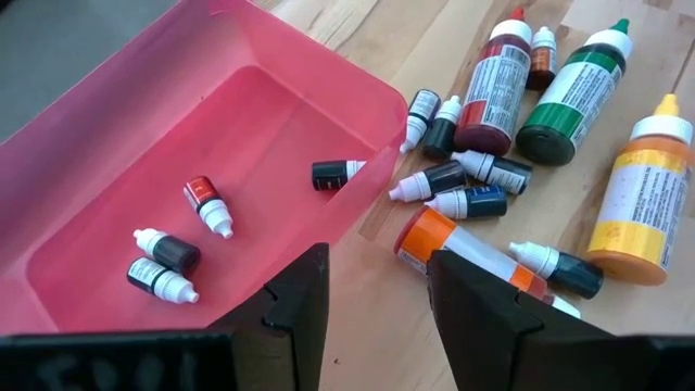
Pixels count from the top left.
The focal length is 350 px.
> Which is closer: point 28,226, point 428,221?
point 428,221
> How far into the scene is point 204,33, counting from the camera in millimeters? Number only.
274
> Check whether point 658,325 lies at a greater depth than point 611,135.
No.
